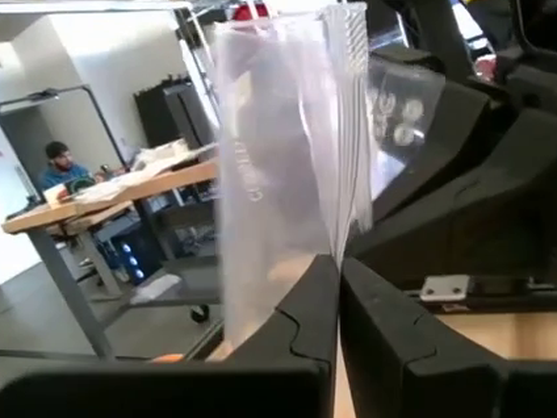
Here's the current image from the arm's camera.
How far is it from the point at 70,188 over to the point at 172,107? Use cm. Answer in JSON.

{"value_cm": 67}

Find the depth of the point at 40,33. Use cm. Answer in JSON.

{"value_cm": 492}

Now determine: the point at 392,316 or the point at 9,335, which is farther from the camera? Answer in JSON.

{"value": "point at 9,335"}

Of the two, the point at 172,107 and the point at 70,188, which one is farther back? Answer in JSON.

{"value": "point at 70,188"}

Distance between the point at 484,195 and the point at 40,33 please
Use cm. Answer in JSON.

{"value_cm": 587}

Please report the distance between the lens and the point at 552,334. Use cm. Answer in JSON.

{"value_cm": 39}

How far does the point at 392,316 sit from the point at 9,335? Use cm. Answer in JSON.

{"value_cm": 435}

How far back from the lens is the point at 484,195? Use cm. Answer in JSON.

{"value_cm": 12}

